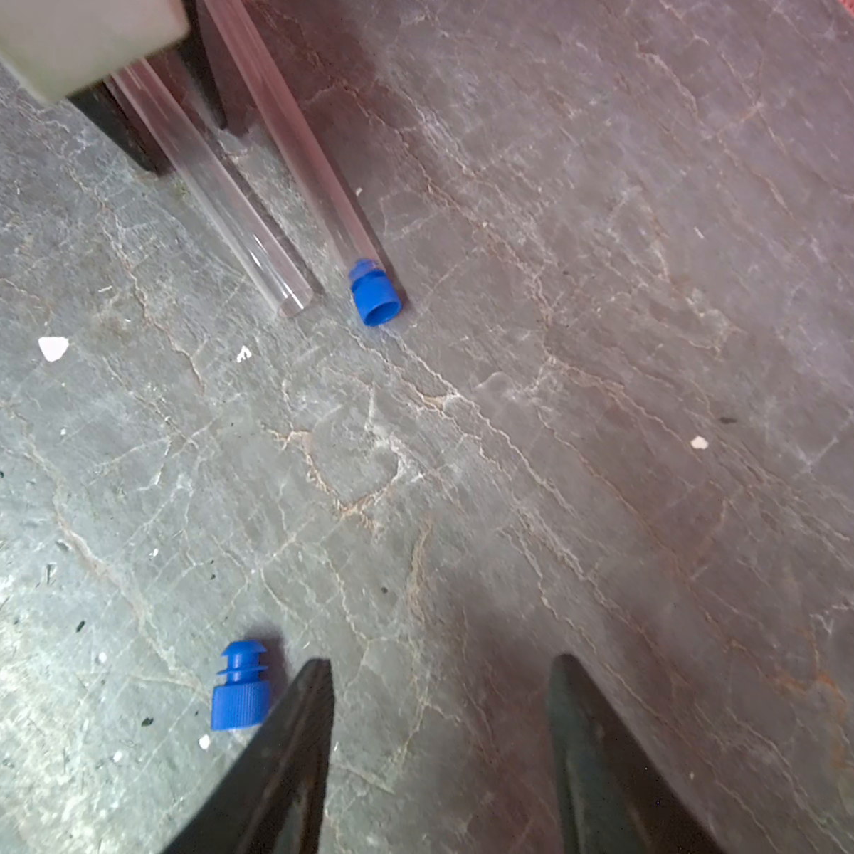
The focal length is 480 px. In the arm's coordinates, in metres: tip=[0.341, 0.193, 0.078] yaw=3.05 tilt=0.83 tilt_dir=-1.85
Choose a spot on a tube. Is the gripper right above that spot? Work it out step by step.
Tube: pixel (212, 185)
Going straight down, the gripper lands at: (398, 661)
Offset right in the picture ≈ -0.080 m
Offset up in the picture ≈ 0.158 m
Picture right, in the arm's axes = (cos(yaw), sin(yaw)) = (cos(3.05), sin(3.05)) = (-0.996, 0.091)
Picture up, in the arm's axes = (-sin(yaw), cos(yaw)) = (-0.091, -0.996)
Move = offset right × picture right + offset up × picture up = -0.080 × (-0.996, 0.091) + 0.158 × (-0.091, -0.996) = (0.065, -0.165) m
Goal = tip + move = (0.341, 0.193) + (0.065, -0.165) = (0.406, 0.028) m
Distance to move = √(0.065² + (-0.165)²) = 0.177 m
Lined up (within 0.02 m)? 0.177 ≥ 0.02, so no
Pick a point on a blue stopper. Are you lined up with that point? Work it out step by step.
Blue stopper: pixel (240, 701)
Going straight down, the gripper lands at: (398, 661)
Offset right in the picture ≈ -0.046 m
Offset up in the picture ≈ -0.007 m
Picture right, in the arm's axes = (cos(yaw), sin(yaw)) = (cos(3.05), sin(3.05)) = (-0.996, 0.091)
Picture up, in the arm's axes = (-sin(yaw), cos(yaw)) = (-0.091, -0.996)
Move = offset right × picture right + offset up × picture up = -0.046 × (-0.996, 0.091) + (-0.007) × (-0.091, -0.996) = (0.046, 0.003) m
Goal = tip + move = (0.341, 0.193) + (0.046, 0.003) = (0.387, 0.196) m
Distance to move = √(0.046² + 0.003²) = 0.046 m
Lined up (within 0.02 m)? 0.046 ≥ 0.02, so no
